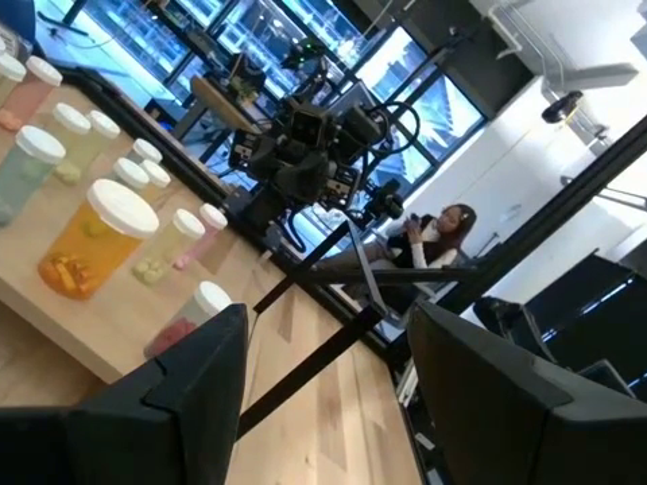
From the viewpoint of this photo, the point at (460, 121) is 496 cm away.
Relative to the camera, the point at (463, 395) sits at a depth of 8 cm.
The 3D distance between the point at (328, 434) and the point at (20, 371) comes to 32 cm.
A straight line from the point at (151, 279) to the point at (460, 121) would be 509 cm long.
